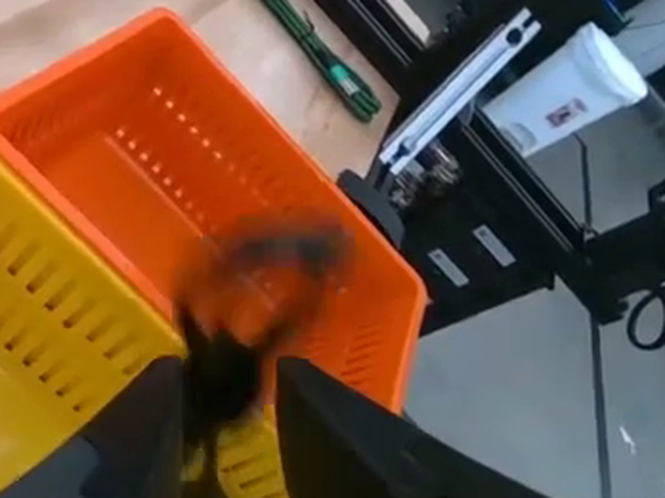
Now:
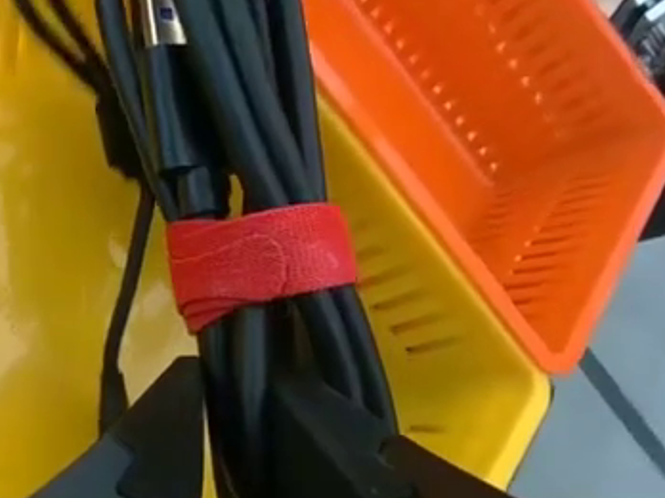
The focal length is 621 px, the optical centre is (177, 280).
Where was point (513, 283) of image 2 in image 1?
hidden
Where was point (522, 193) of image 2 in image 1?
[324, 340]
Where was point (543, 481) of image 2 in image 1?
out of view
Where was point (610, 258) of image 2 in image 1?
[391, 399]
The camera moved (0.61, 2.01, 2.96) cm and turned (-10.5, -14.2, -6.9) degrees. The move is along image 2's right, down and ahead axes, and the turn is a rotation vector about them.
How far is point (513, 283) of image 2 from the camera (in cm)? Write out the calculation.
Match in image 1: hidden, so can't triangulate
Depth ≈ 17.2 cm
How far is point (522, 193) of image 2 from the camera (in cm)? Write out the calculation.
Match in image 1: (324, 340)
Lens distortion: small
With the camera's turn undone = (324, 340) rotated by (10.5, 14.2, 6.9) degrees = (497, 255)
Shift in y = 255 - 193 = 62 px
Pixels from centre = 255 - 280 = -25 px
Depth = (focal length * move down - pixels from centre * move ahead) / shift = (621 * 2.01 - (-25) * 2.96) / 62 = (1248.21 - (-74)) / 62 = 1322.21 / 62 = 21.3 cm
